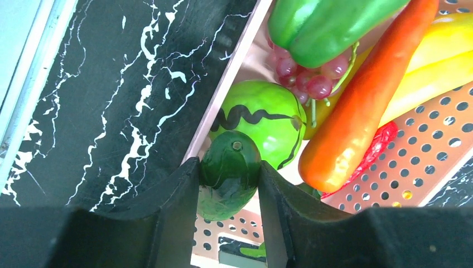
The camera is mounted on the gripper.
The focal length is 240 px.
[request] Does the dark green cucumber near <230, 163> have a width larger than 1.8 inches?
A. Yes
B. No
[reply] B. No
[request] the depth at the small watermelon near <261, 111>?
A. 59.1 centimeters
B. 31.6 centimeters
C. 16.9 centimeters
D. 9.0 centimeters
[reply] C. 16.9 centimeters
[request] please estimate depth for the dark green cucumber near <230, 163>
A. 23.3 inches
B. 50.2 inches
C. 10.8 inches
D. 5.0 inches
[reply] D. 5.0 inches
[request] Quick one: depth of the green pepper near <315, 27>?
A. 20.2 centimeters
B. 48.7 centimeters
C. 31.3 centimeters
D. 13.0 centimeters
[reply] D. 13.0 centimeters
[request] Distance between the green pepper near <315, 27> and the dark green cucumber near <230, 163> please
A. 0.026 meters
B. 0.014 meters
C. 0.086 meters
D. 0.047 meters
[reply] C. 0.086 meters
